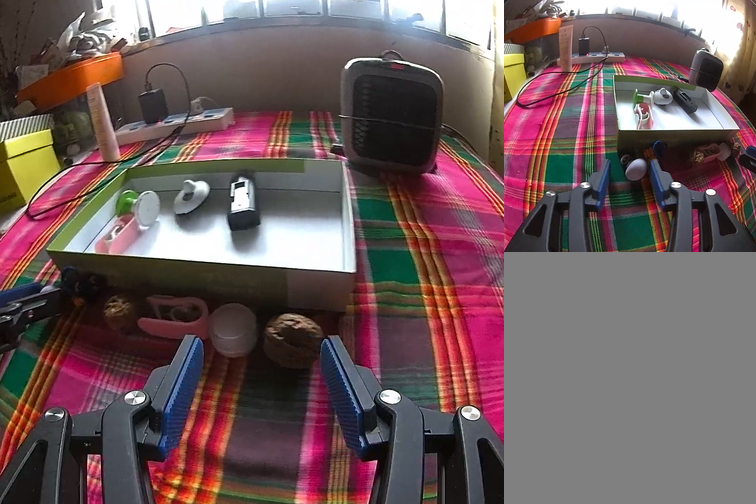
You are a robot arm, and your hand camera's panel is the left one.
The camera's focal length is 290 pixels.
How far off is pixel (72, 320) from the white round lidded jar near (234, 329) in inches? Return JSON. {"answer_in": 5.4}
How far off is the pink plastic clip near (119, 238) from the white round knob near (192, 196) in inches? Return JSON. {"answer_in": 3.0}
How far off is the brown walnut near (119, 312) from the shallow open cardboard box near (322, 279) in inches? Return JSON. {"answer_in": 4.9}
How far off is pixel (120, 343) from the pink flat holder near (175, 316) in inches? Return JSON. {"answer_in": 1.8}
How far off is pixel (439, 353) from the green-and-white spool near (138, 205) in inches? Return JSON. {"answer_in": 10.3}
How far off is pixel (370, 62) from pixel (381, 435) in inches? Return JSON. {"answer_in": 12.6}
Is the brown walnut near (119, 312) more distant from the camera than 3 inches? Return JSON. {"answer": true}
